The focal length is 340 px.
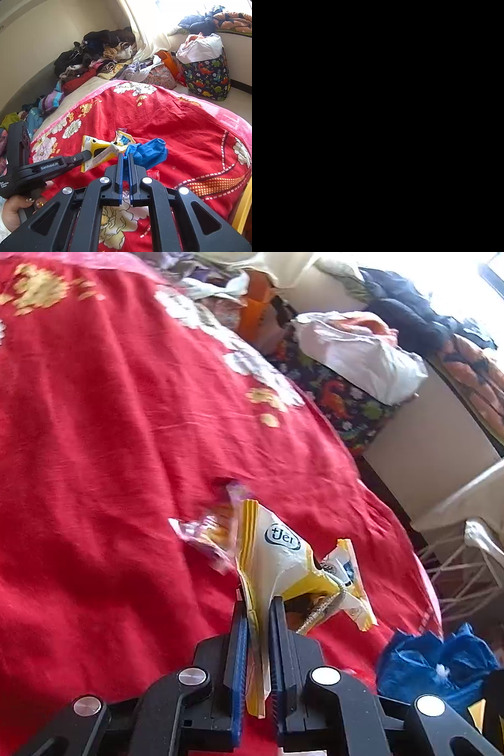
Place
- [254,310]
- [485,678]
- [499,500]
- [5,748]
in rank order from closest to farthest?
[5,748] < [485,678] < [499,500] < [254,310]

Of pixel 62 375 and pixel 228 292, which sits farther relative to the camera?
pixel 228 292

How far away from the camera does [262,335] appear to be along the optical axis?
148.6 cm

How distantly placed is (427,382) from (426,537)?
2.241 ft

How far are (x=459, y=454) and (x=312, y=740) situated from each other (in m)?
1.51

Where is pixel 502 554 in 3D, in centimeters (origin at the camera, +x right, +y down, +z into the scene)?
(91.9, 16.4, 96.8)

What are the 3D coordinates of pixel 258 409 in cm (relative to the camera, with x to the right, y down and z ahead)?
(0.7, -9.3, 32.4)

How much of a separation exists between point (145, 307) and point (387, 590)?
41.9 centimetres

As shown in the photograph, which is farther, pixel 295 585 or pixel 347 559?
pixel 347 559

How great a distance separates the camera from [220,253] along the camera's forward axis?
1.17 meters

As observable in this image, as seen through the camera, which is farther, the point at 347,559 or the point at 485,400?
the point at 485,400

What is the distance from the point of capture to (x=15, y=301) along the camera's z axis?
0.740 feet

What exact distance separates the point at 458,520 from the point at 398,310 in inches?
36.27

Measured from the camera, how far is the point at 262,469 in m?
0.28

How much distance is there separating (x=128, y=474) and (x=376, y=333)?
1.13 m

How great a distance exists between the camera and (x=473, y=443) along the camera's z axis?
47.28 inches

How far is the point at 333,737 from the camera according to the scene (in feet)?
0.19

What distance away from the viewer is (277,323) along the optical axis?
1438 millimetres

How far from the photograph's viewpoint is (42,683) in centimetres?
9.3

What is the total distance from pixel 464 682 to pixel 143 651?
155mm

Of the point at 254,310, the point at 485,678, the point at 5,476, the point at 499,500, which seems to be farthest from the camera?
the point at 254,310

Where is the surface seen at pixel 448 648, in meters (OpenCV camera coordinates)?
(0.104, 0.074, 0.143)

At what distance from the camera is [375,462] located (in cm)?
150.1
